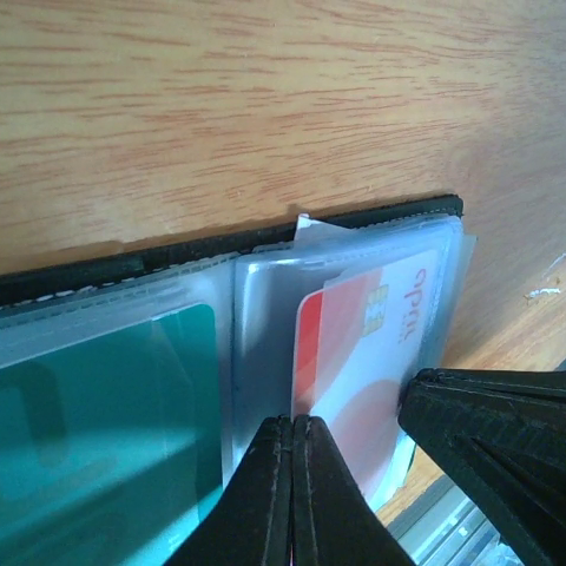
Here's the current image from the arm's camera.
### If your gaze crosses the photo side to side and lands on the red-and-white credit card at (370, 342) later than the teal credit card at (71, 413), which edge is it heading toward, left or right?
right

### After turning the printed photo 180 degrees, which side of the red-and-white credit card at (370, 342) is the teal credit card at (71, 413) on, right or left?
right

